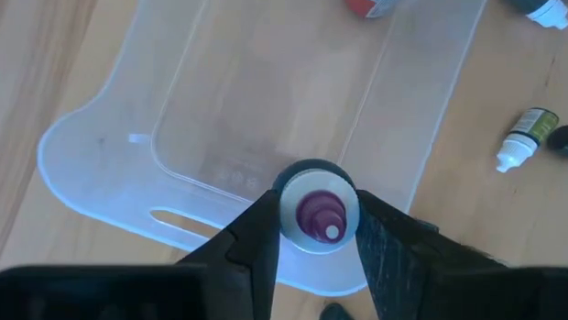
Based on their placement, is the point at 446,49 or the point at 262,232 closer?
the point at 262,232

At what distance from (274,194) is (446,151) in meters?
0.154

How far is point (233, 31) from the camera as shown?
0.187 meters

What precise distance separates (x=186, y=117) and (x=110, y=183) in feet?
0.203

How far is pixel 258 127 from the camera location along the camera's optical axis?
19.1 centimetres

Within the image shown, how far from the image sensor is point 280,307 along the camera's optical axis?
0.640ft

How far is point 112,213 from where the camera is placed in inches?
7.16

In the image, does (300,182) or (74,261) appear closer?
(300,182)

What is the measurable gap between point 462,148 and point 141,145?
213mm

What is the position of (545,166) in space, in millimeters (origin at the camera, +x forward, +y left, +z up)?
(211, -188, -5)

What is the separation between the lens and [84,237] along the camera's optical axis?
7.15 inches

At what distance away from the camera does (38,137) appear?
177 mm

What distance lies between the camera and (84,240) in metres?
0.182

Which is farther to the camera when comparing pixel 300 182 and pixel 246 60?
pixel 246 60

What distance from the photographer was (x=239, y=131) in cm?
18.9

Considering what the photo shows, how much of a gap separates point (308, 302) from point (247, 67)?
0.520 feet

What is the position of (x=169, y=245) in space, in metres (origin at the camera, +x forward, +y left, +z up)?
(0.187, 0.072, -0.054)

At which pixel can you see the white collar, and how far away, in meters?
(294, 199), 0.095 meters
